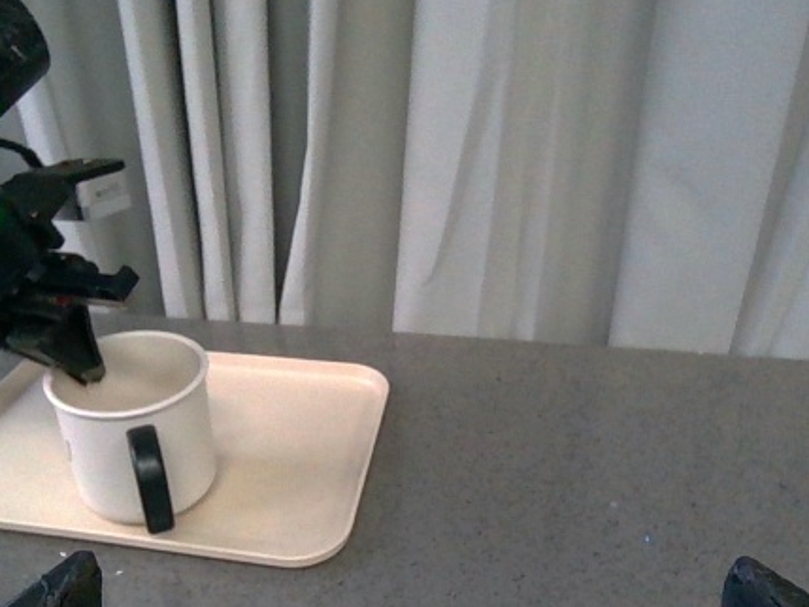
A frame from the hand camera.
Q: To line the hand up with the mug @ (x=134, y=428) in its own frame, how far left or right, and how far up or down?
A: 13 cm to the left, 15 cm down
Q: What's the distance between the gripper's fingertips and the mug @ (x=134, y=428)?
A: 34 cm
